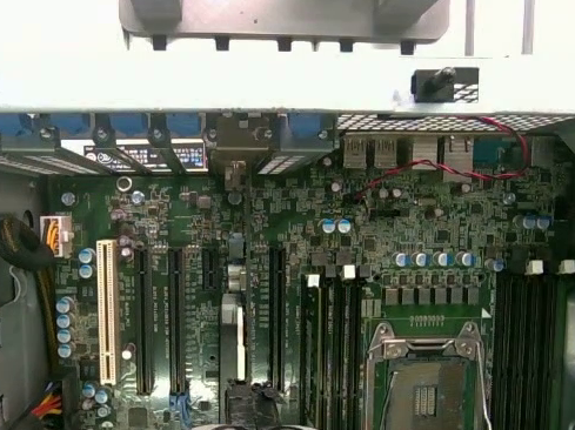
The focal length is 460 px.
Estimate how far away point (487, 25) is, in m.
0.298
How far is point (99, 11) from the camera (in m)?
0.289
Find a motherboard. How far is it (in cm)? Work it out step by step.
Position in the image: (321, 295)
Opposite edges: (55, 278), (498, 311)
Apparent size = √((498 - 55)² + (311 - 278)²) = 444 px
Actual size ≈ 27.8 cm
Depth = focal length · actual size / apparent size = 460 · 27.8 / 444 = 28.8 cm
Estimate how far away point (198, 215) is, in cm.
28.1
